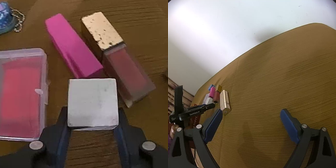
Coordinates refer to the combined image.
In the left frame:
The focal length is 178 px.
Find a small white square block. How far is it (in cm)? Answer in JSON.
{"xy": [92, 102], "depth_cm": 10.2}
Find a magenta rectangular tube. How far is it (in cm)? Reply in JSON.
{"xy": [72, 46], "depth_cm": 13.3}
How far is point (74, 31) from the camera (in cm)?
13.9
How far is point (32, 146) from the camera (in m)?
0.075
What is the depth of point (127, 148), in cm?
7.8
